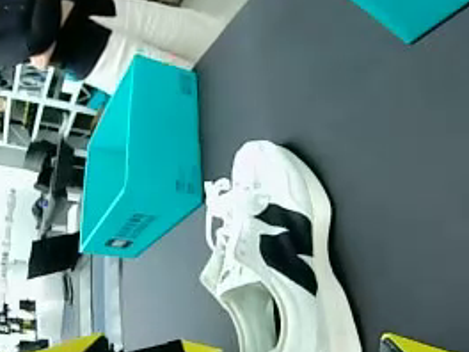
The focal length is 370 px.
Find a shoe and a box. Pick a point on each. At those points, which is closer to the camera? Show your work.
Shoe: pixel (276, 212), depth ≈ 38.1 cm
Box: pixel (144, 159), depth ≈ 59.6 cm
Compare the depths: 38.1 < 59.6
Answer: shoe
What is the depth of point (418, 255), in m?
0.300
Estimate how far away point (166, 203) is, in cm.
62.3
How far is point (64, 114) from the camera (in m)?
4.185
